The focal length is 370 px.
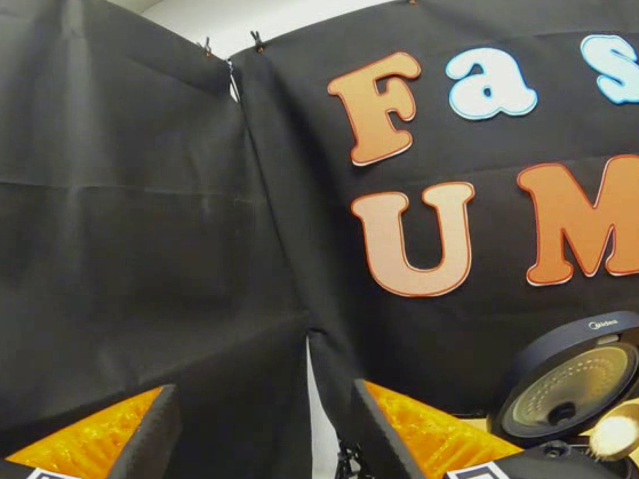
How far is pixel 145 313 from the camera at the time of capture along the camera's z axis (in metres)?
0.568

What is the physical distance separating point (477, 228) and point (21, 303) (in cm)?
94.4

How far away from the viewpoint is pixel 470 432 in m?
0.101

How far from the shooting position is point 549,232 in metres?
0.763

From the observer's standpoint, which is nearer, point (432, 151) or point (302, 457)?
point (432, 151)

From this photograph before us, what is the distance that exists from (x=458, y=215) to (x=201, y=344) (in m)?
0.696

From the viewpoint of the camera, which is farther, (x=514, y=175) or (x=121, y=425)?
(x=514, y=175)

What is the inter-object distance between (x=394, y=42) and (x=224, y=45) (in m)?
0.659

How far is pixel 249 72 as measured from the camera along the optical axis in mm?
1145

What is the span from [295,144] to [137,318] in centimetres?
79.3

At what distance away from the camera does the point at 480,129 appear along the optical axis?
840mm

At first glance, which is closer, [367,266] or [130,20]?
[130,20]

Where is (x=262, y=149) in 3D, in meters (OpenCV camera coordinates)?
(-0.178, -0.332, 1.135)

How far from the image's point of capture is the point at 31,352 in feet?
1.124

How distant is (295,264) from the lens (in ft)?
3.677

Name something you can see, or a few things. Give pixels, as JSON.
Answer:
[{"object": "spoon", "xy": [617, 431]}, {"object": "cooker", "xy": [568, 380]}]

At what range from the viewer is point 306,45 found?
3.465ft

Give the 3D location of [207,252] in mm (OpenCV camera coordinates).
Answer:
(-249, 33, 786)
